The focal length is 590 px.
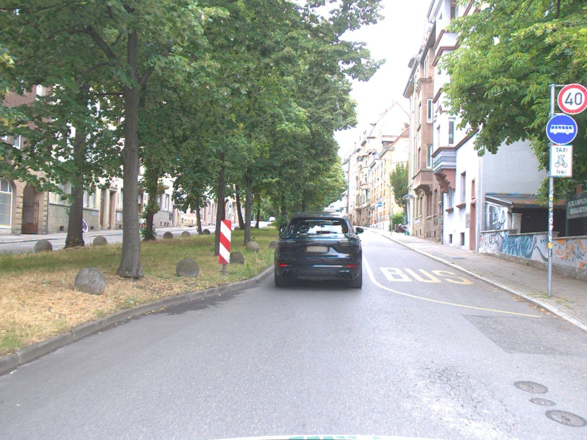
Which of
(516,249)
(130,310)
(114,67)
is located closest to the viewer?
(130,310)

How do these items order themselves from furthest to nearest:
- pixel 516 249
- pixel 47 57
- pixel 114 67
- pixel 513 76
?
pixel 516 249, pixel 513 76, pixel 114 67, pixel 47 57

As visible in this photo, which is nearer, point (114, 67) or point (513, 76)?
point (114, 67)

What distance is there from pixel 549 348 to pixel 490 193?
68.8 ft

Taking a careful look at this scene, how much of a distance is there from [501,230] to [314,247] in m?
14.5

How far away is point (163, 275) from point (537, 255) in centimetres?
1302

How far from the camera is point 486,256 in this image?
24.7m

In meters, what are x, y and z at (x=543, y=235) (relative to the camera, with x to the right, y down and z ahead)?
(8.10, 0.50, 19.08)

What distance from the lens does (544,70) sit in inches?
581

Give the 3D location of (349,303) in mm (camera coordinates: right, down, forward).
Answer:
(1036, 1469, 10974)

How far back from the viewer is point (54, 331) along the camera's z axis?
7069 mm

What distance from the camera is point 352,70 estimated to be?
38.3 feet

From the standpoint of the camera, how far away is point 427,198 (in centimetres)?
4535

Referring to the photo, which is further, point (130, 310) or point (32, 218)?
point (32, 218)

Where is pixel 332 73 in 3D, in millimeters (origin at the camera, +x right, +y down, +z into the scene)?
(762, -2718, 11532)

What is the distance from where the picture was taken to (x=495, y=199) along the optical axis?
25777 mm

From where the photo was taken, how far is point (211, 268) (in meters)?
14.8

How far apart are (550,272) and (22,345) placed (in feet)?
49.6

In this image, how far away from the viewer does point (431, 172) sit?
42648mm

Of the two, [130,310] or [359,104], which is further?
[359,104]

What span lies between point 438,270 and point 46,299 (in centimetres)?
1271

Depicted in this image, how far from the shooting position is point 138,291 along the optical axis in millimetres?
10413

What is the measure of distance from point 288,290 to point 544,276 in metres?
7.80
